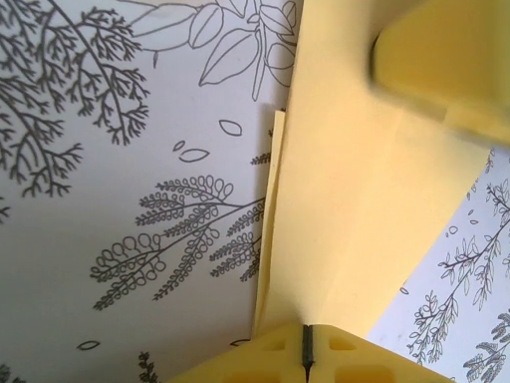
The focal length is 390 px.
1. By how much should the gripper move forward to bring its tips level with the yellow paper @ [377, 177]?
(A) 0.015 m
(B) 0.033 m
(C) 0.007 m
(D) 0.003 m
(B)
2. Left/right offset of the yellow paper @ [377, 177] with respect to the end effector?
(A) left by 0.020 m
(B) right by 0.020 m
(B)
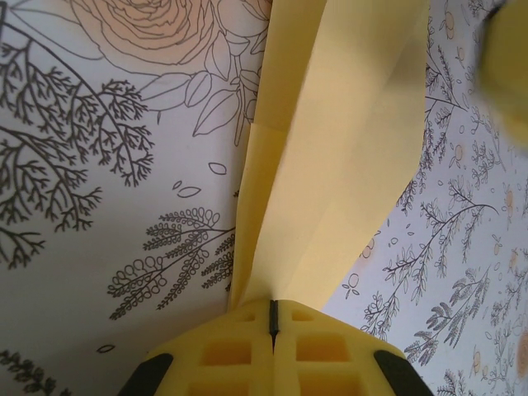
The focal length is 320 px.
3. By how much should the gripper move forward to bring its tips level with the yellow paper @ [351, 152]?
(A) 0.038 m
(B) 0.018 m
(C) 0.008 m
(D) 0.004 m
(A)
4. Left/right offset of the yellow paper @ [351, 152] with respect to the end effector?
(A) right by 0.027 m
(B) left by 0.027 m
(A)
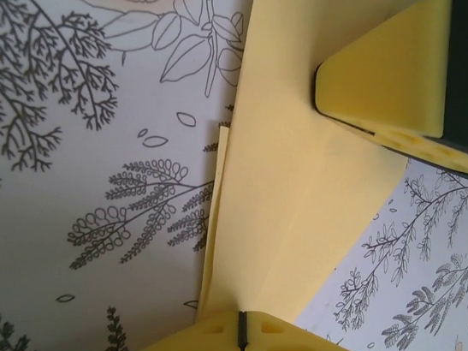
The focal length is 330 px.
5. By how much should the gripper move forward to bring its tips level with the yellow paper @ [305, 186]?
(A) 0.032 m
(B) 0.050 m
(A)
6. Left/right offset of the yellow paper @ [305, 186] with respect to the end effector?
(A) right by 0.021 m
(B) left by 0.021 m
(A)
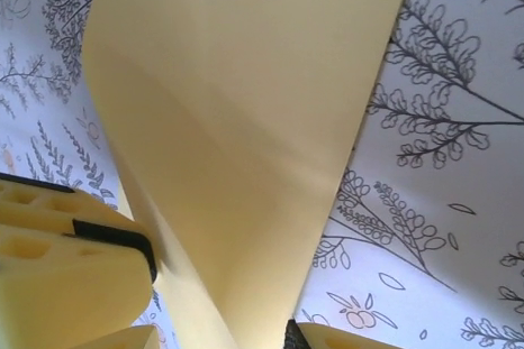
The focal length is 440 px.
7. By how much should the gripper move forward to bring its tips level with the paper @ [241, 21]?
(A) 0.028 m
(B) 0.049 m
(B)
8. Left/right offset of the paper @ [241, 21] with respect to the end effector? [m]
Right by 0.005 m
